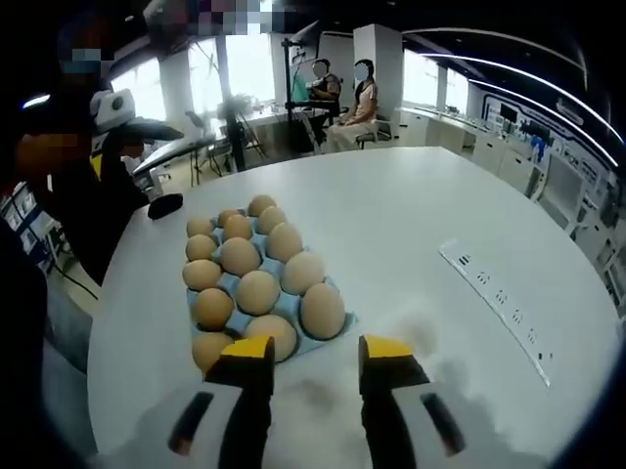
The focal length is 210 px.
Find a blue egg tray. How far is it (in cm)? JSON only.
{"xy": [286, 307], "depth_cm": 16.9}
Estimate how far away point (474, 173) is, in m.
0.512
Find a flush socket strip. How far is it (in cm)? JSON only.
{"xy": [479, 276], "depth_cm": 21.7}
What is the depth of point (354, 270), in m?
0.244
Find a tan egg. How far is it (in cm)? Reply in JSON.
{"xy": [323, 312], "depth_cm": 15.9}
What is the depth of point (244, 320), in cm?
15.9
